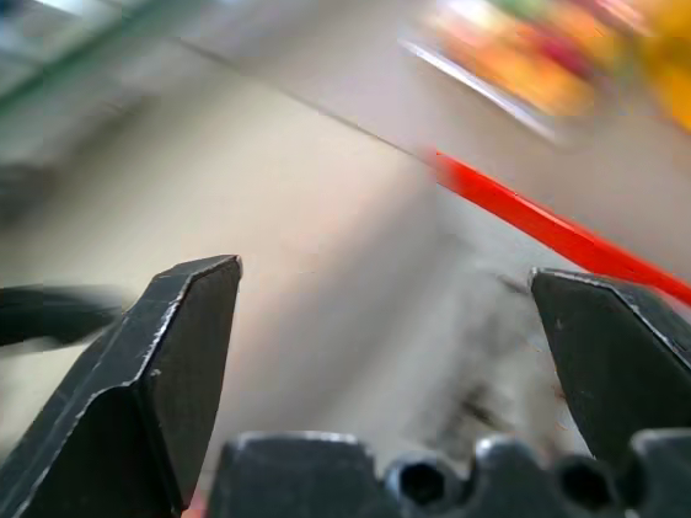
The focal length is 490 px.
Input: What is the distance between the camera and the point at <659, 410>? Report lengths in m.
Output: 0.065m.
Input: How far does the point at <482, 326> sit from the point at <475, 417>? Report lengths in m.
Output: 0.049m.
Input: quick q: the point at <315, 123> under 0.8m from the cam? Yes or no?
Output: Yes.
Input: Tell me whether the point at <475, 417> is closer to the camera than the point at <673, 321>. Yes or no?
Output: No.
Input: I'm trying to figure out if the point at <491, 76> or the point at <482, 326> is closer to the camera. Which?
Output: The point at <482, 326>.
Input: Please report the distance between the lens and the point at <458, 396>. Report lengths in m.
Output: 0.251m.
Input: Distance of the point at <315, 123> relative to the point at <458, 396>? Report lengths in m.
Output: 0.222m.
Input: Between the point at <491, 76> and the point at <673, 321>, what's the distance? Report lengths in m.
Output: 0.278m.
